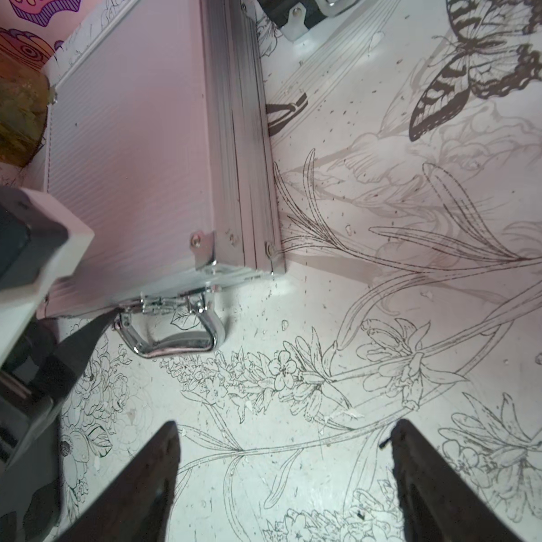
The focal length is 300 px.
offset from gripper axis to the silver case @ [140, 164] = 9.9 cm left, 5.4 cm up
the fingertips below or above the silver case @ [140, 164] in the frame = below
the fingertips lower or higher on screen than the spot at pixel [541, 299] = lower
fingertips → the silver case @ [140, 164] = 18.6 cm
